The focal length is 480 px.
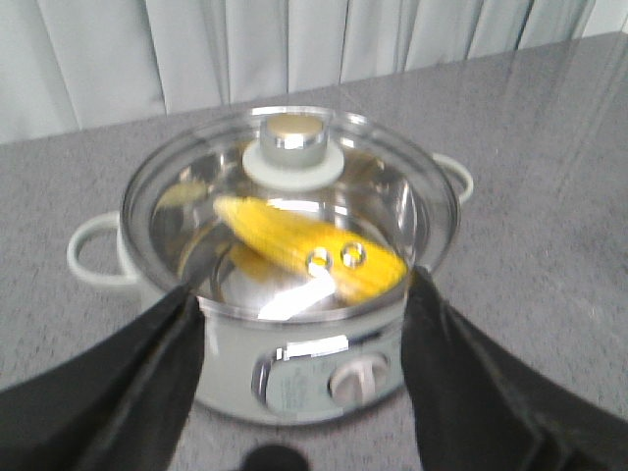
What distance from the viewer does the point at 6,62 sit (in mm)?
563

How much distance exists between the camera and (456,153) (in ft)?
2.127

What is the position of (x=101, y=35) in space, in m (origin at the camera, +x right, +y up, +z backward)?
(-0.259, 0.216, -0.589)

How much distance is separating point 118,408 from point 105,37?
0.616 m

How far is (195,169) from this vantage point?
1.316ft

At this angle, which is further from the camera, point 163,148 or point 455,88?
point 455,88

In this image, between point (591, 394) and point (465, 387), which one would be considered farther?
point (591, 394)

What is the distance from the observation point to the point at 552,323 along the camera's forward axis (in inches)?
17.31

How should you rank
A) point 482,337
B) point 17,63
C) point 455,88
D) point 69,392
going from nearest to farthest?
1. point 69,392
2. point 482,337
3. point 17,63
4. point 455,88

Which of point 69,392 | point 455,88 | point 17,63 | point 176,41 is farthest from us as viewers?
point 455,88

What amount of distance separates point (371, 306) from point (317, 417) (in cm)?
9.2

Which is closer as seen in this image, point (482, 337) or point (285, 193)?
point (482, 337)

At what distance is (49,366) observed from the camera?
389 millimetres

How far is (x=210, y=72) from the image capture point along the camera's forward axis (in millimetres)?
682

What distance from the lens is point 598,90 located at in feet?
2.651

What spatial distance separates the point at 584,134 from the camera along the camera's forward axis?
0.697m

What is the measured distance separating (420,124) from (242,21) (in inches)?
11.33

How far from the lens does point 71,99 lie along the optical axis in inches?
24.52

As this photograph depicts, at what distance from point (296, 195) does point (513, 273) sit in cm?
28.1

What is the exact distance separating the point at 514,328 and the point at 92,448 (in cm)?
42.8

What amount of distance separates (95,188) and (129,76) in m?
0.170

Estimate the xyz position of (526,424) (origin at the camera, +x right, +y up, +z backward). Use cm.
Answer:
(3.0, -3.0, -6.9)

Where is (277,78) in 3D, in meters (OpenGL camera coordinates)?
(-0.058, 0.209, -0.747)
